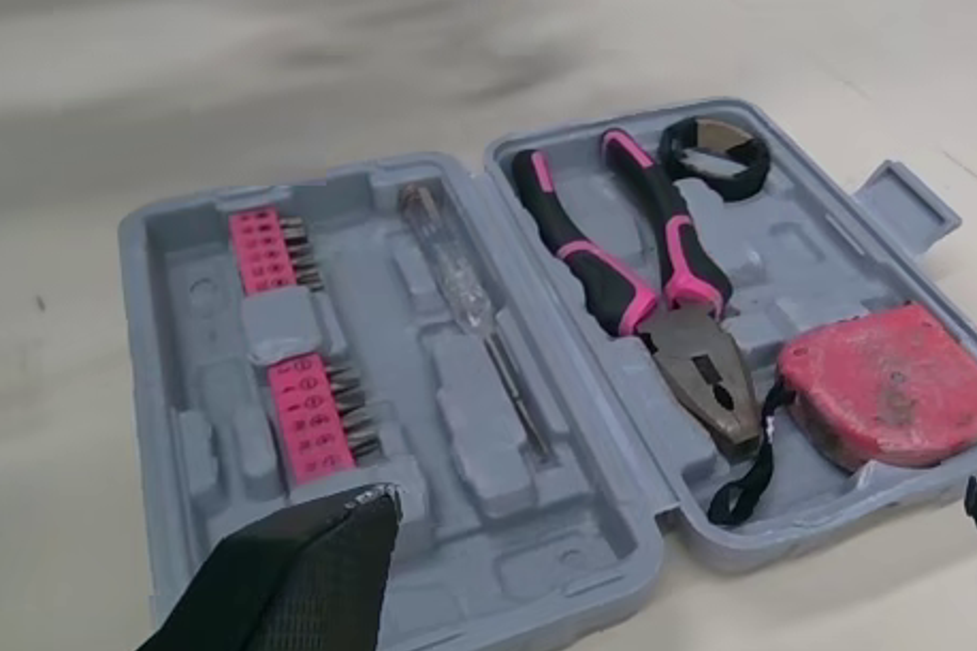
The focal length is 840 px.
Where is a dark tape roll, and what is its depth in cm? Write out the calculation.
Pixel: (719, 137)
Edges: (664, 135), (766, 178)
Size in pixels = √((766 − 664)² + (178 − 135)²) = 111 px
Real size ≈ 4.5 cm
Depth = focal length × real size ÷ size in pixels = 840 × 4.5 ÷ 111 = 34.1 cm
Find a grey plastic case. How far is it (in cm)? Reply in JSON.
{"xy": [525, 553], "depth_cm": 22.2}
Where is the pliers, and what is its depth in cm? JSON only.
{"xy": [700, 361], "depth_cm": 26.3}
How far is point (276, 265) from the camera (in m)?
0.281
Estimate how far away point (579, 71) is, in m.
0.413
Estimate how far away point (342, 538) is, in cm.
8.4
